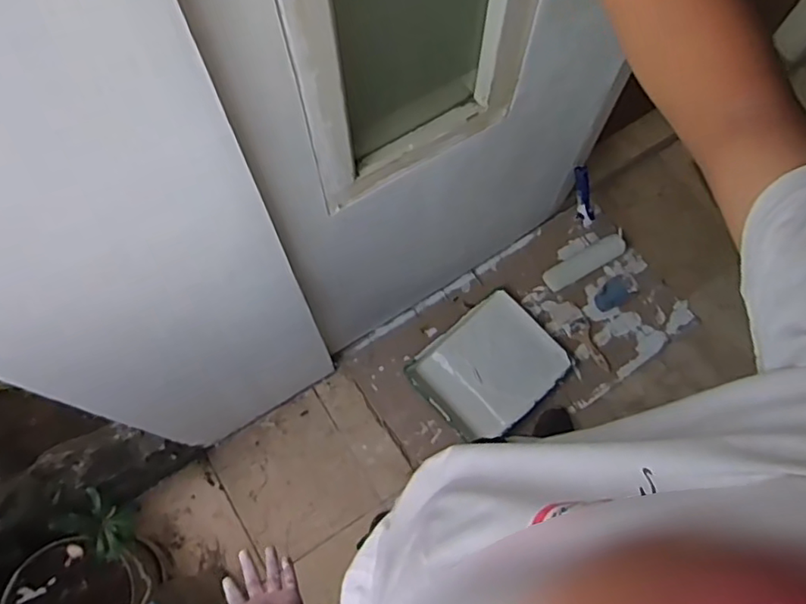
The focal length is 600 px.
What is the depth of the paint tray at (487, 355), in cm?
151.9
